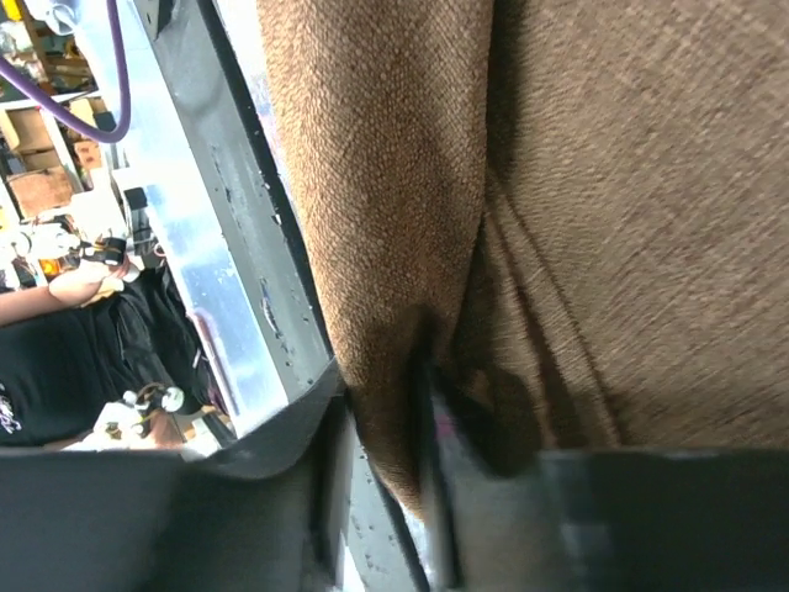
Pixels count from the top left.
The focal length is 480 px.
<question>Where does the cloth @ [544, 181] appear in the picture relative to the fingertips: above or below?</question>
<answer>above</answer>
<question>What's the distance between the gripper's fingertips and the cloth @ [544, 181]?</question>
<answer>roughly 3.0 inches</answer>
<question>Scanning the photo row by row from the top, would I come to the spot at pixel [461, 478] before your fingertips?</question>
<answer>no</answer>
